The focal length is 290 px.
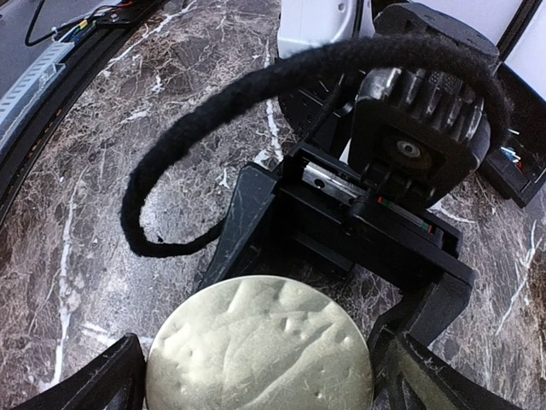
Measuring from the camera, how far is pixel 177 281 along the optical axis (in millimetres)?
178

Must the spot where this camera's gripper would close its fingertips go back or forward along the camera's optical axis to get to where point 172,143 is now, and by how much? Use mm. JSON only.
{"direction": "back", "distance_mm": 33}

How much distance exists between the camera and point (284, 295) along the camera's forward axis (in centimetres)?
10.6

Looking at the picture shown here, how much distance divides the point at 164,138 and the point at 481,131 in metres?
0.072

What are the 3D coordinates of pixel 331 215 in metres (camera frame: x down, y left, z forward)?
(0.005, -0.034, 0.144)

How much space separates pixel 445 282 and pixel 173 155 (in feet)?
0.385

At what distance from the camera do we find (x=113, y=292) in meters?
0.168

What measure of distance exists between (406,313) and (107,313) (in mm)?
173

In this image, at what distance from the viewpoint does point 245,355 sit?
92 mm

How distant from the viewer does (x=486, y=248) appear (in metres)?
0.217

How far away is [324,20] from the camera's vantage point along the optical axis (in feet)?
0.523

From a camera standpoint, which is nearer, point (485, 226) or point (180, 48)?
point (485, 226)

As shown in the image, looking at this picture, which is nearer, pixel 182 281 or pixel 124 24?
pixel 182 281

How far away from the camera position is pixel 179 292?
0.574 feet

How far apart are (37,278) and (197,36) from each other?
0.323 metres

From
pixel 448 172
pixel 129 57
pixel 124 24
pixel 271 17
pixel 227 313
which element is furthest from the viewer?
pixel 271 17

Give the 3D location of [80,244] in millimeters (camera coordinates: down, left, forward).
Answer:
(28, 132, 180)

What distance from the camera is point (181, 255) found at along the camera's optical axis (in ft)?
0.613

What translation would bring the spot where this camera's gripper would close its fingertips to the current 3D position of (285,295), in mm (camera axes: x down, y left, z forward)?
(-18, -7, 12)

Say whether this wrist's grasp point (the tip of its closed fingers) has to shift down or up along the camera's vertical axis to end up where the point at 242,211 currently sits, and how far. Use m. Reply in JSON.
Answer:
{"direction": "up", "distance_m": 0.049}

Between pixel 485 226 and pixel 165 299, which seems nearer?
pixel 165 299

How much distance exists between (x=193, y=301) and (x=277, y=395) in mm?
46

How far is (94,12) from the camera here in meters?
0.337

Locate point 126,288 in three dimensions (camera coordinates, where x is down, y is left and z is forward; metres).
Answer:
(0.054, 0.090, 0.171)

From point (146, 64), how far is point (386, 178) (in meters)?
0.303

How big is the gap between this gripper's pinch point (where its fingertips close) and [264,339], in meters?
0.005

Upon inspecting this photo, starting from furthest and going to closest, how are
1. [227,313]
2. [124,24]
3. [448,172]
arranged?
[124,24], [227,313], [448,172]
